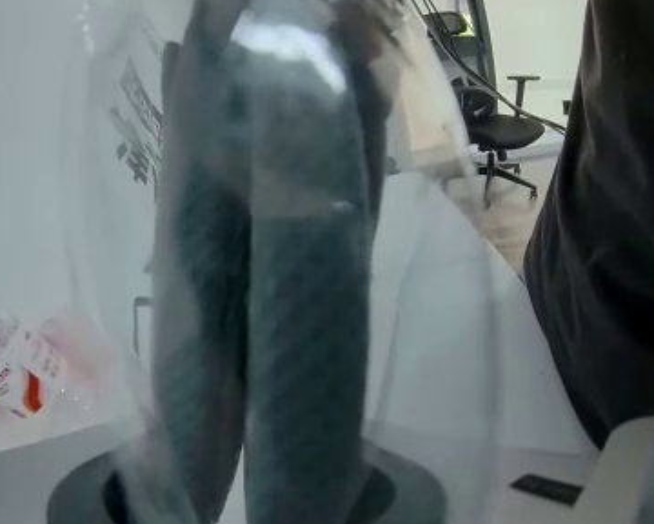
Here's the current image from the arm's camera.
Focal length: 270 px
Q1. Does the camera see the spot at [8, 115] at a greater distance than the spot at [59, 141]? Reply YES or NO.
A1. NO

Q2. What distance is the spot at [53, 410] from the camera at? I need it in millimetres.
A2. 182 mm

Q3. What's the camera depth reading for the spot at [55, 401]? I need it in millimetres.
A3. 183 mm

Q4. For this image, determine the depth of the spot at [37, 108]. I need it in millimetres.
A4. 246 mm

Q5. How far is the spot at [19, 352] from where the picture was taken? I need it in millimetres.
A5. 150 mm

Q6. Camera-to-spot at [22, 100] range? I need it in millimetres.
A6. 217 mm

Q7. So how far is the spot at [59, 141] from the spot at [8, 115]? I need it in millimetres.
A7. 95 mm

